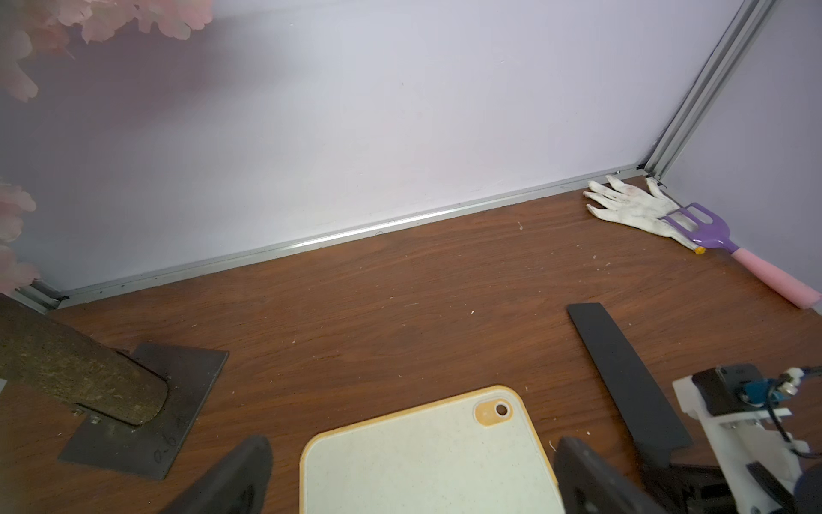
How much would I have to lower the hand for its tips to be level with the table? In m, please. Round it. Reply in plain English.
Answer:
I'd estimate 0.25 m.
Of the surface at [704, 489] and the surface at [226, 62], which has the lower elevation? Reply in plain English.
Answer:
The surface at [704, 489] is lower.
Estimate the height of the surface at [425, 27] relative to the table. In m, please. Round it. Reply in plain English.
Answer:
Its height is 0.26 m.
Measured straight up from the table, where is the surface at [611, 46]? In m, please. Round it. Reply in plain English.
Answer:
Its height is 0.21 m.
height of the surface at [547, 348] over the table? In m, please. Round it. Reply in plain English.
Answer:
It's 0.00 m up.
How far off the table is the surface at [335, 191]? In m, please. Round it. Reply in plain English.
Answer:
Its height is 0.08 m.
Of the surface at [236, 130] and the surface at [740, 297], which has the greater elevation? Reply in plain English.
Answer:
The surface at [236, 130] is higher.
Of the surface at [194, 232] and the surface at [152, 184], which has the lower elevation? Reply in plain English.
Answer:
It's the surface at [194, 232].
